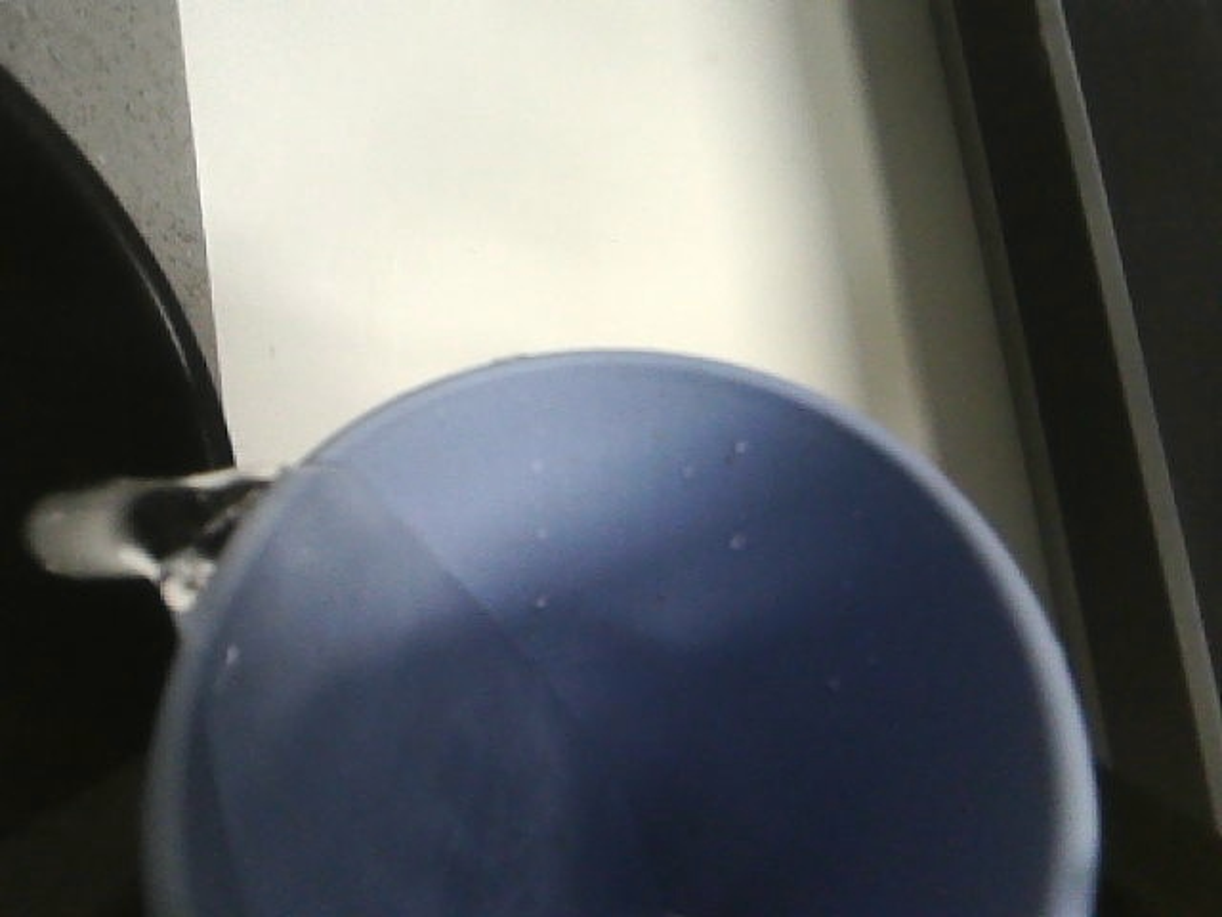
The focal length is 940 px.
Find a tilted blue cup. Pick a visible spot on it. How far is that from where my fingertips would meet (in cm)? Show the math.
Where the fingertips would meet: pixel (629, 694), depth: about 11.7 cm
Tilted blue cup: pixel (631, 669), depth: about 11.7 cm
Forward = object depth - fingertip depth = 11.7 - 11.7 = 0.0 cm
Right of the fingertips: about 0.0 cm
Down from the fingertips: about -0.3 cm
Distance = sqrt(forward^2 + right^2 + down^2) = sqrt(0.0^2 + 0.0^2 + (-0.3)^2) = 0.3 cm
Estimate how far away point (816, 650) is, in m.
0.100
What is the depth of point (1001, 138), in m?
0.250
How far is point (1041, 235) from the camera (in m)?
0.244
